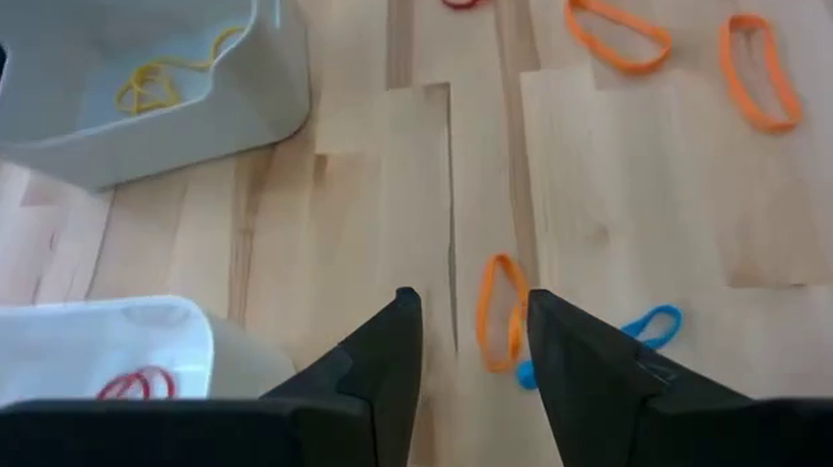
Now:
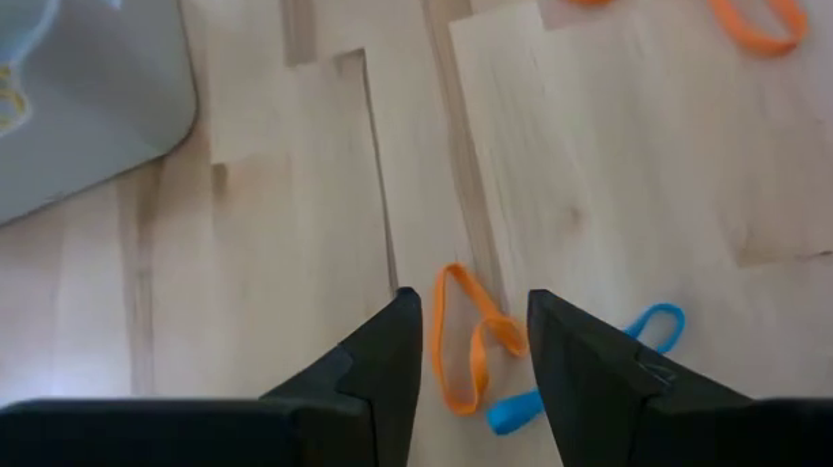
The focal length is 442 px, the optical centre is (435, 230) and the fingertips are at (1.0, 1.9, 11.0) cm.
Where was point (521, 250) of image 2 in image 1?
[557, 252]
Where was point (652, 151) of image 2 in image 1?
[670, 191]
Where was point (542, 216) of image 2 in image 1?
[577, 228]
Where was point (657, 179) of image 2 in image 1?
[671, 212]
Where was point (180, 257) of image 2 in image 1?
[279, 223]
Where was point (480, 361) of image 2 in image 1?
[516, 332]
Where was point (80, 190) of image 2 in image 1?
[208, 159]
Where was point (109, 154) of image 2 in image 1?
[241, 134]
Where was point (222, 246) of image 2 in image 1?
[315, 220]
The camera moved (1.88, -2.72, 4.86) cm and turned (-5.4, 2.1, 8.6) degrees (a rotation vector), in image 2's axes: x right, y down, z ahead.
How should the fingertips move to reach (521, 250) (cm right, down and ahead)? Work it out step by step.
In image 1: (557, 252)
Lens distortion: small
Corrected for the turn = (557, 252) rotated by (5.4, -2.1, -8.6) degrees = (539, 193)
Shift in y = 193 - 250 = -57 px
Pixels from centre = 193 - 230 = -37 px
Depth = (focal length * move down - pixels from centre * move ahead) / shift = (442 * (-2.72) - (-37) * 4.86) / (-57) = (-1202.24 - (-179.82)) / (-57) = -1022.42 / (-57) = 17.9 cm
Right of the camera = (x - centre x) * depth / focal length = (521 - 435) * 17.9 / 442 = 3.5 cm
Down from the camera = (y - centre y) * depth / focal length = (250 - 230) * 17.9 / 442 = 0.8 cm
From the fingertips = (right, down, depth) - fingertips = (3.5, 0.8, 17.9) - (1.0, 1.9, 11.0) = (2.5, -1.1, 6.9) cm
Would closing now pinch that exact spot? no
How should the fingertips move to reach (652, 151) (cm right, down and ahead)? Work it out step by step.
In image 1: (670, 191)
Lens distortion: small
Corrected for the turn = (670, 191) rotated by (5.4, -2.1, -8.6) degrees = (642, 116)
Shift in y = 116 - 151 = -35 px
Pixels from centre = 116 - 230 = -114 px
Depth = (focal length * move down - pixels from centre * move ahead) / shift = (442 * (-2.72) - (-114) * 4.86) / (-35) = (-1202.24 - (-554.04)) / (-35) = -648.2 / (-35) = 18.5 cm
Right of the camera: about 9.2 cm
Down from the camera: about -3.4 cm
From the fingertips = (right, down, depth) - fingertips = (9.2, -3.4, 18.5) - (1.0, 1.9, 11.0) = (8.2, -5.3, 7.5) cm
Would closing now pinch that exact spot? no
